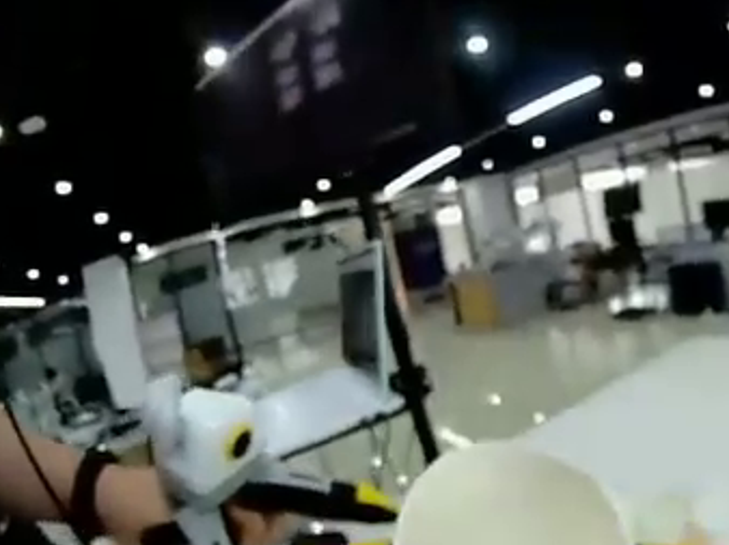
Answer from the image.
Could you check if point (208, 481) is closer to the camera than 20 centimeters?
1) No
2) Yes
1)

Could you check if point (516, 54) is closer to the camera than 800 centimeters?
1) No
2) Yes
2)

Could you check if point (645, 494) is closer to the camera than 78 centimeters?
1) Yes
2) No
1)

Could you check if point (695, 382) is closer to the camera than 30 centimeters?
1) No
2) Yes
1)

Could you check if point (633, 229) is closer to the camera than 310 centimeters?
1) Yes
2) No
2)

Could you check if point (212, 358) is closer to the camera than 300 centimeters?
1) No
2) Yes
1)

